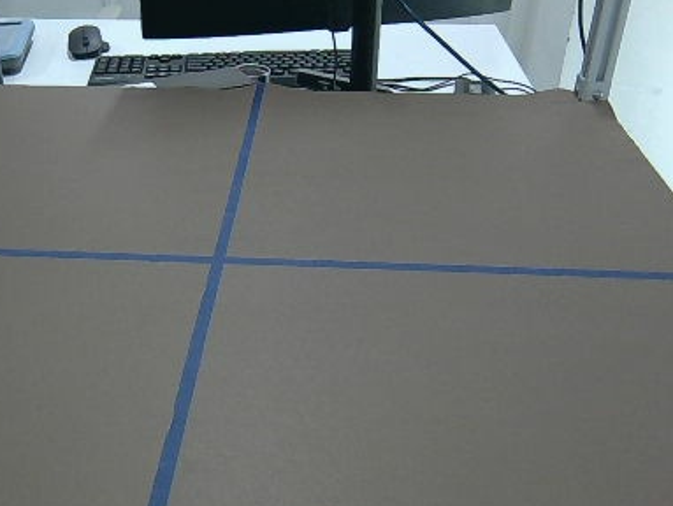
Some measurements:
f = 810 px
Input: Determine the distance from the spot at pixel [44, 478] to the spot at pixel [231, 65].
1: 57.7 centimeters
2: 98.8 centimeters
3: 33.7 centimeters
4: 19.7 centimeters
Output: 2: 98.8 centimeters
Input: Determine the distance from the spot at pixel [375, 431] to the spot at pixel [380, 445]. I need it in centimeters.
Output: 1.2 centimeters
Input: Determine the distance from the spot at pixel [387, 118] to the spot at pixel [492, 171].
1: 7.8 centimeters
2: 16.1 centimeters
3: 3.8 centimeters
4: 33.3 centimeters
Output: 2: 16.1 centimeters
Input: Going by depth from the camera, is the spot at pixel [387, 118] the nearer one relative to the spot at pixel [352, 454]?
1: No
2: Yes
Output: 1: No
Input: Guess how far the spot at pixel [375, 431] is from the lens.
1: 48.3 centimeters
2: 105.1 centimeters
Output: 1: 48.3 centimeters
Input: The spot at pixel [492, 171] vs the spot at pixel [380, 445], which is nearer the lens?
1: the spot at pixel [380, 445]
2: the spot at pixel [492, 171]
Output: 1: the spot at pixel [380, 445]
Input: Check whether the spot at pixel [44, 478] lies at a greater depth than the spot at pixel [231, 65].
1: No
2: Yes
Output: 1: No
